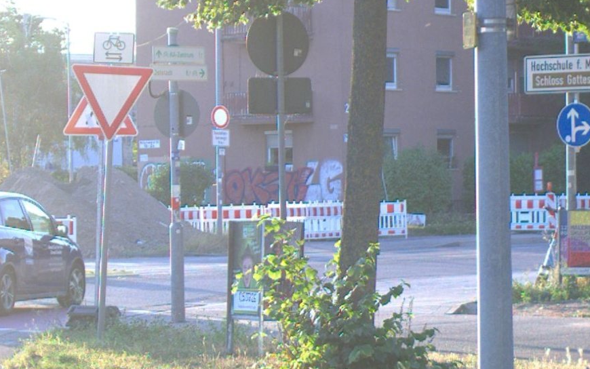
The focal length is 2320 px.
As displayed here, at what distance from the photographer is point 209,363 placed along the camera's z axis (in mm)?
19709

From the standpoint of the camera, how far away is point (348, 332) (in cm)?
1777

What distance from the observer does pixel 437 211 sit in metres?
68.4

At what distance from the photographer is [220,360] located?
2019cm

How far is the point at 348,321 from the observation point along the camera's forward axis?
1769 centimetres

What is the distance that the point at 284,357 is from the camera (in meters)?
20.4

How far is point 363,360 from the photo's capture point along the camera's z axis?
1758cm
